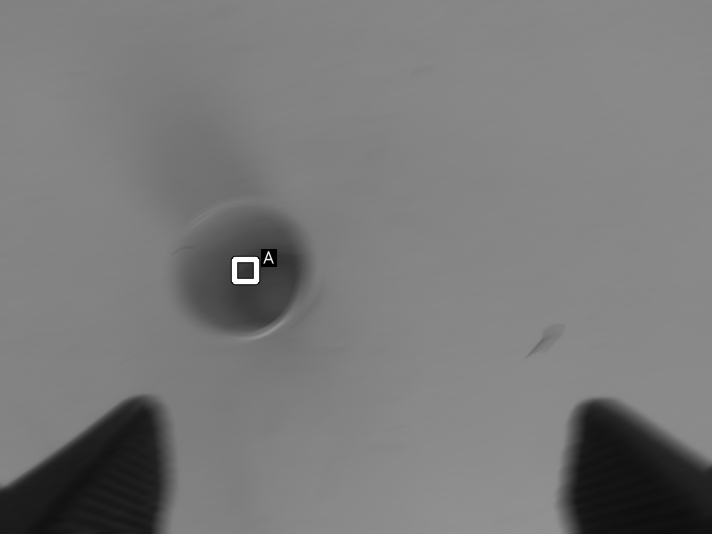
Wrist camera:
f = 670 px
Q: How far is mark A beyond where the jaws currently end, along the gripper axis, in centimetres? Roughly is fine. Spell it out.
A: twenty-eight centimetres
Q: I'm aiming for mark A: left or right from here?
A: left
